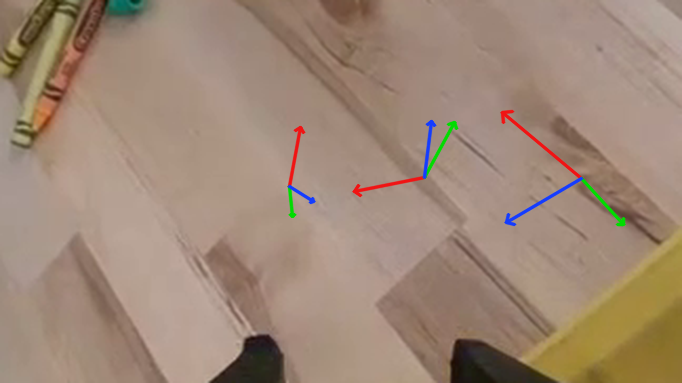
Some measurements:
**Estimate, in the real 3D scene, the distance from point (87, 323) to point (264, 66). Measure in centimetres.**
14

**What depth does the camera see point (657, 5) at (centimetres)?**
22

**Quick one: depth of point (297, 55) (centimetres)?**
27

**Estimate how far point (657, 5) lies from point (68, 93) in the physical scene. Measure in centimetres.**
25

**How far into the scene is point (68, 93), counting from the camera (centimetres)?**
33

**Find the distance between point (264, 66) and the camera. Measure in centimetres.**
28

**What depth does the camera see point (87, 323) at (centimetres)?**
29

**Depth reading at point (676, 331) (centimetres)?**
20

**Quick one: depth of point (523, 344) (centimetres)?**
22

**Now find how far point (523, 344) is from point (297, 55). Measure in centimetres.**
14

